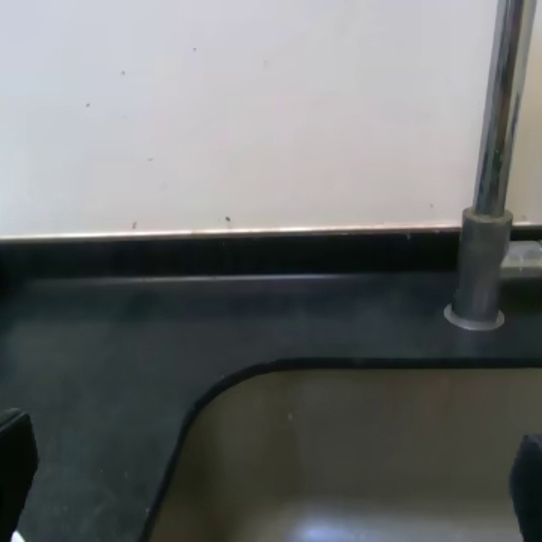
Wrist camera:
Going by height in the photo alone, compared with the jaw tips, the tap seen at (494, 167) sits higher.
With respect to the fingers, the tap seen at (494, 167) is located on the right.
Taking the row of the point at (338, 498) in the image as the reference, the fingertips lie above it.
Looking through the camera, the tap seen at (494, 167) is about 35.3 centimetres away.
